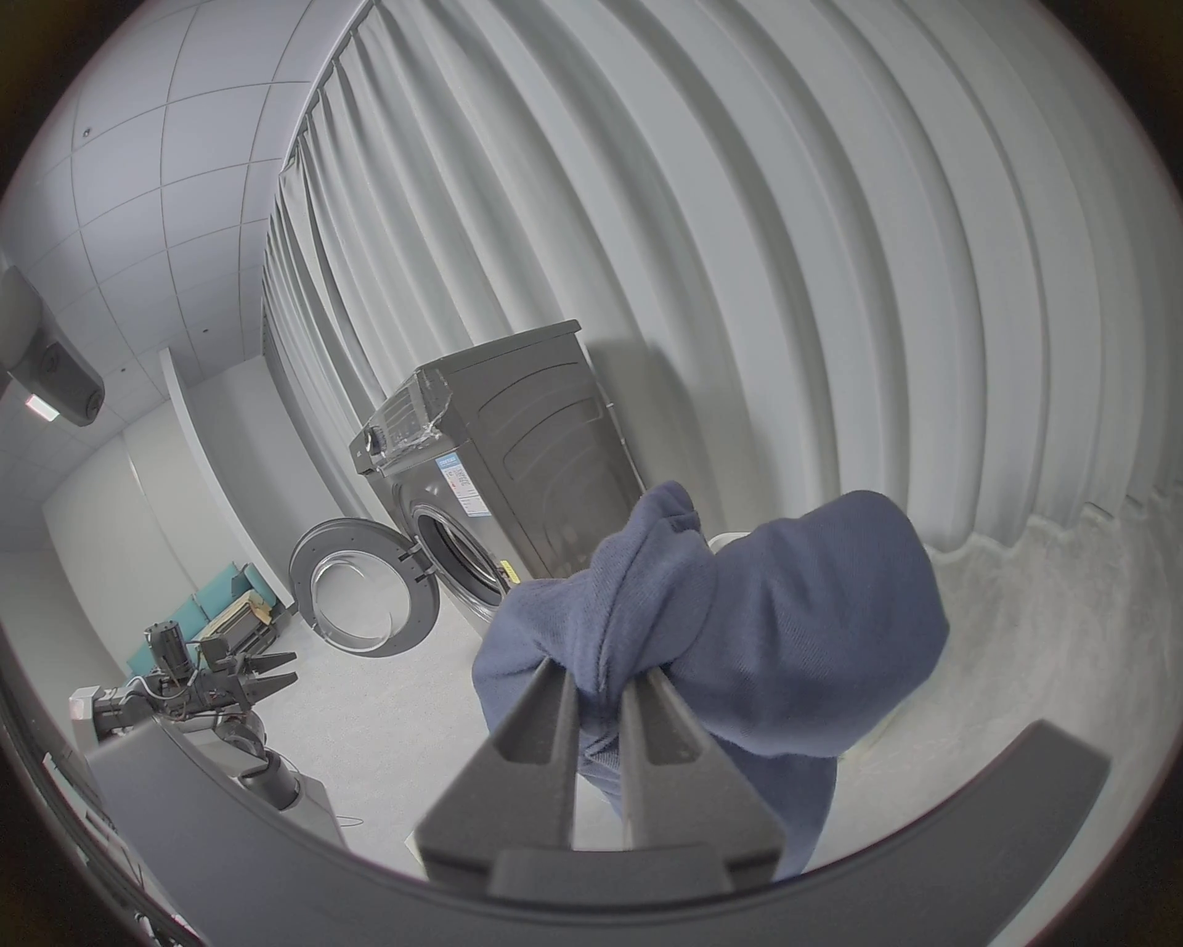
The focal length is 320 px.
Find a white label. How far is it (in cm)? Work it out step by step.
Location: (450, 465)
Opposite edges: (444, 456), (479, 516)
Size in the image = √((479 − 444)² + (516 − 456)²) = 69 px
Real size ≈ 10.9 cm
Distance = focal length × real size ÷ size in the image = 320 × 10.9 ÷ 69 = 50.6 cm
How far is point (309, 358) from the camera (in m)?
1.542
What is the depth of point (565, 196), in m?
0.647
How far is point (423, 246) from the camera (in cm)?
93.5
